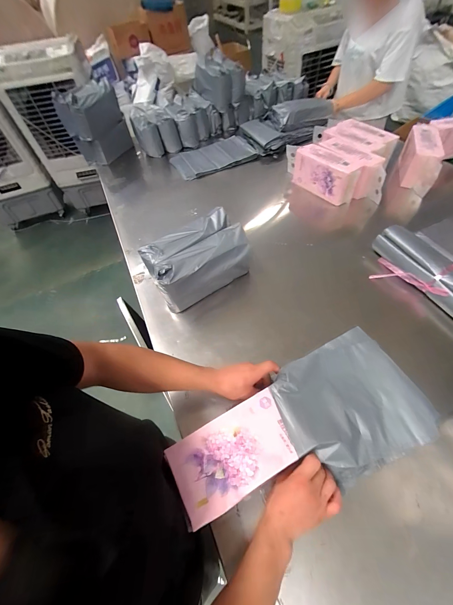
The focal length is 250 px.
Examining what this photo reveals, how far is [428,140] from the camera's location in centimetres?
101.1

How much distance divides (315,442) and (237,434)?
0.457 ft

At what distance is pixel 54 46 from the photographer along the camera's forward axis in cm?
162.8

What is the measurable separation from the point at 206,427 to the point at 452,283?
703 millimetres

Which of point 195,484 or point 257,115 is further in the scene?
point 257,115

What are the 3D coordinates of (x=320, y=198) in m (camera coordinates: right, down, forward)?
(0.375, -0.413, 1.008)

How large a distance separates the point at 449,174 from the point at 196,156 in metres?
1.145

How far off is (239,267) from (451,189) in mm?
1097

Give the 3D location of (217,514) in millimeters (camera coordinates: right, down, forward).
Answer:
(-14, 337, 403)

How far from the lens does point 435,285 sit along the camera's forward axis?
0.682 metres

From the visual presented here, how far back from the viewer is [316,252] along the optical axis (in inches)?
33.44

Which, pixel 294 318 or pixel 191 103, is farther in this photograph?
pixel 191 103

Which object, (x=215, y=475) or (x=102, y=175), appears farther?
(x=102, y=175)

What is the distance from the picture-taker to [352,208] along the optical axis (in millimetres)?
1009

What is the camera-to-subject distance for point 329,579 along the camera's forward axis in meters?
0.408

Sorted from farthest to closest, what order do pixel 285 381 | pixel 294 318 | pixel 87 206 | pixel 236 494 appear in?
pixel 87 206, pixel 294 318, pixel 285 381, pixel 236 494

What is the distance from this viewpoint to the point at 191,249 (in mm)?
703

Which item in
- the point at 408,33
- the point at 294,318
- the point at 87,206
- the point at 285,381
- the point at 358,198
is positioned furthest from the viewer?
the point at 87,206

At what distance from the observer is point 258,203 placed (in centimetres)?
135.0

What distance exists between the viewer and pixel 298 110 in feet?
4.269

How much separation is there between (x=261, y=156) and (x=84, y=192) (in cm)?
180.7

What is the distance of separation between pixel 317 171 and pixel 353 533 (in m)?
1.065

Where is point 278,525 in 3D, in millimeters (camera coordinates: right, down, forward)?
(80, 342, 390)
